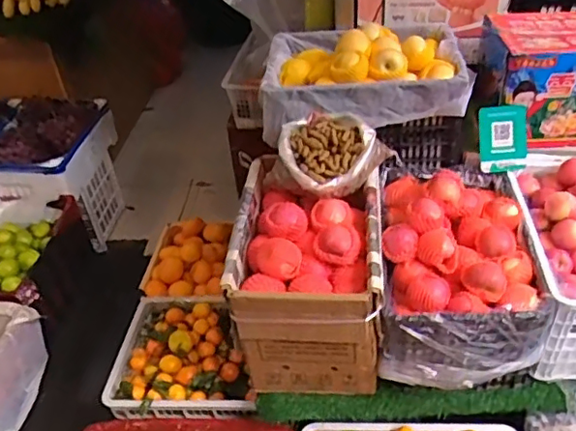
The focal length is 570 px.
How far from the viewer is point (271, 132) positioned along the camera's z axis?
58.50 inches

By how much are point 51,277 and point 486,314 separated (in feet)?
4.66

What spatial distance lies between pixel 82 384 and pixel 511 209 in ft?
4.80

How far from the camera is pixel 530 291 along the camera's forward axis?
3.724ft

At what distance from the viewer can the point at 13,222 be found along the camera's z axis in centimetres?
210.0

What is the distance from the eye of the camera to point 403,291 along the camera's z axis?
47.90 inches

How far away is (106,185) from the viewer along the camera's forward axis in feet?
8.45

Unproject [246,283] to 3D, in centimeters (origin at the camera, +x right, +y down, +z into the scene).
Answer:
(-8.3, 13.9, 117.6)

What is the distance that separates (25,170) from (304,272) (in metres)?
1.44

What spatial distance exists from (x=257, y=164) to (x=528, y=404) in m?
0.85

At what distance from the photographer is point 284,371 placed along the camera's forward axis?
4.178 feet

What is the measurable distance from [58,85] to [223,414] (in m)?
1.76

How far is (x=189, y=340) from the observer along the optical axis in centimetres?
156.4

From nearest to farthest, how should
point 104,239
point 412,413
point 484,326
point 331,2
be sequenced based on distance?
point 484,326
point 412,413
point 331,2
point 104,239

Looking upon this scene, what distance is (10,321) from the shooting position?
1.71m

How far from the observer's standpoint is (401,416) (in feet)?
4.27

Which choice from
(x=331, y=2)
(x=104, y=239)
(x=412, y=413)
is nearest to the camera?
(x=412, y=413)

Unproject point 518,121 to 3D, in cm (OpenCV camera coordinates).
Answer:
(62.4, -25.5, 150.5)

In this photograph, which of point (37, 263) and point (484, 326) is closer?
point (484, 326)

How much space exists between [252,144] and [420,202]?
897 millimetres

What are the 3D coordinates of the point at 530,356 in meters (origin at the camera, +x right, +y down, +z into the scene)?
(0.508, 0.296, 1.163)

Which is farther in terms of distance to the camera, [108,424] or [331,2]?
[331,2]
